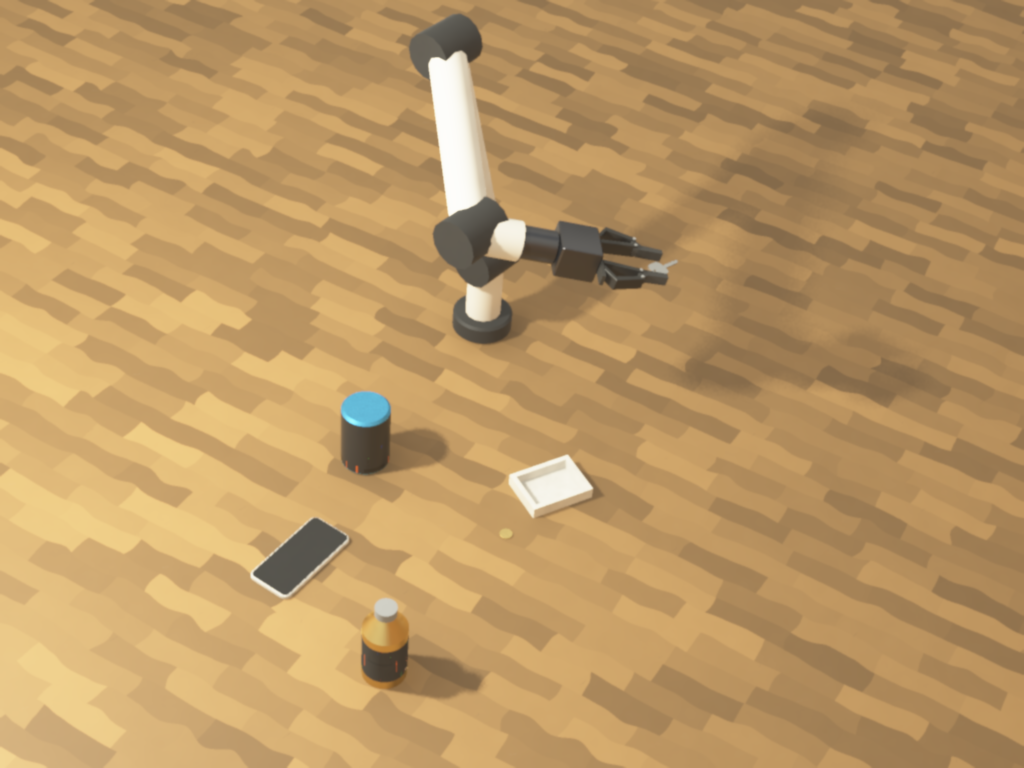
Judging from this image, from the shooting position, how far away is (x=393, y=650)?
2.14 meters

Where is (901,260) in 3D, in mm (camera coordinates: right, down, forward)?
(698, -221, 2945)

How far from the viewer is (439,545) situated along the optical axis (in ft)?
7.81

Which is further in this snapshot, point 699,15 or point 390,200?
point 699,15

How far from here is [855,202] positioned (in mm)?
3062

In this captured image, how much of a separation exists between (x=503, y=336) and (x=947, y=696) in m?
0.92

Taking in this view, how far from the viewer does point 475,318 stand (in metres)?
2.69

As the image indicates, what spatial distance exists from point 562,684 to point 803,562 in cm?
43.1

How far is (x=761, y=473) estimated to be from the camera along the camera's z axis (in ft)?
8.31

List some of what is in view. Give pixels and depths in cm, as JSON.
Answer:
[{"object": "phone", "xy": [299, 558], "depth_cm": 233.3}, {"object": "tray", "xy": [550, 486], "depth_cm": 247.7}]

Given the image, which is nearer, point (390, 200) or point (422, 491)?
point (422, 491)

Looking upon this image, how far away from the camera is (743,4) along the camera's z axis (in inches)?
139.99

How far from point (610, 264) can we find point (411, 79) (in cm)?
106.8

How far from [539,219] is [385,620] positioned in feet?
3.46

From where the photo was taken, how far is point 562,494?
97.12 inches

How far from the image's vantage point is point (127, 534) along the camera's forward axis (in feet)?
7.72

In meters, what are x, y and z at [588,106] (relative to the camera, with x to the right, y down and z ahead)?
(0.150, -0.545, 3.228)

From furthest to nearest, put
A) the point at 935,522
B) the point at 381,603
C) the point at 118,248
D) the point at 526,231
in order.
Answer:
the point at 118,248 > the point at 935,522 > the point at 526,231 > the point at 381,603
